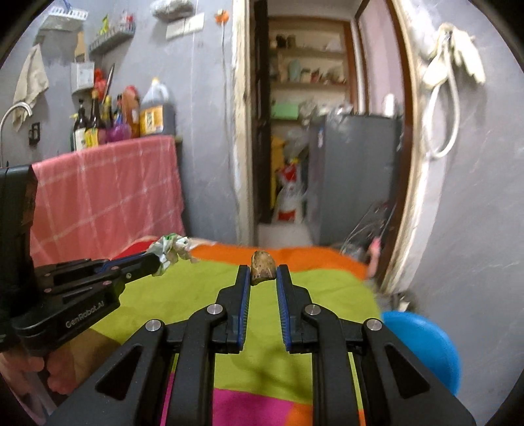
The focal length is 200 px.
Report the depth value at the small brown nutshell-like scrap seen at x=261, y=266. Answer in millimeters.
Approximately 119 mm.
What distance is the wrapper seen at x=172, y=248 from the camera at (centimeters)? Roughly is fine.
About 17 cm.
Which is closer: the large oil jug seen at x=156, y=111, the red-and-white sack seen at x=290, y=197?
The large oil jug is closer to the camera.
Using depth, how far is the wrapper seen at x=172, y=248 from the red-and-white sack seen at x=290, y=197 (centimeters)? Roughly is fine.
Roughly 150 cm.
